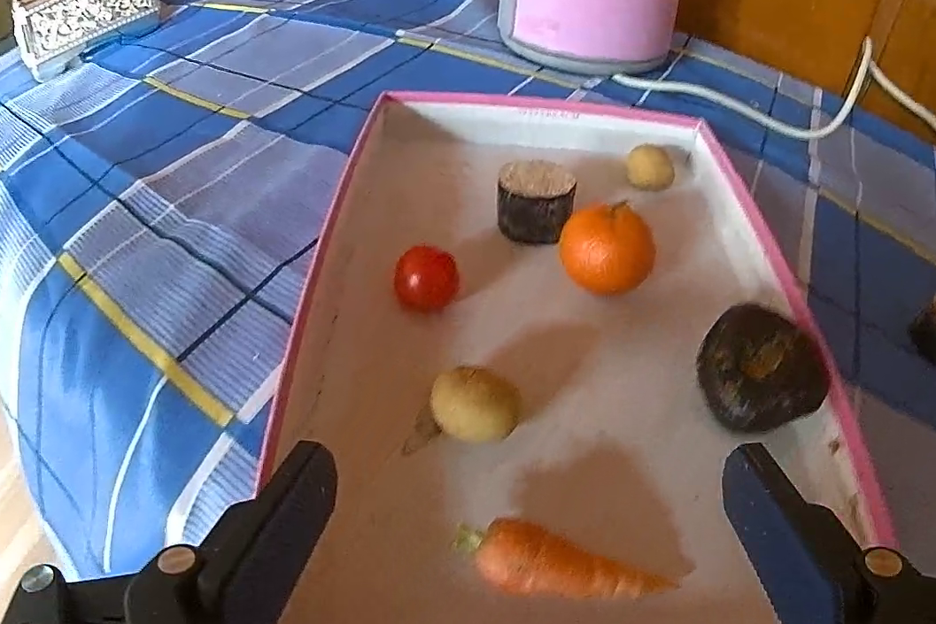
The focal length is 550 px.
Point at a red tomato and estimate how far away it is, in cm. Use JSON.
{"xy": [426, 274], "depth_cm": 19.6}
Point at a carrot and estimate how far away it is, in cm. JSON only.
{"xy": [524, 558], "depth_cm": 12.9}
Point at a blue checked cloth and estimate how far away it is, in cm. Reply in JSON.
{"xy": [131, 211], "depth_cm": 23.2}
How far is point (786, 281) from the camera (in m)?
0.21
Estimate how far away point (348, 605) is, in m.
0.13
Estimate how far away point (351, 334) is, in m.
0.20
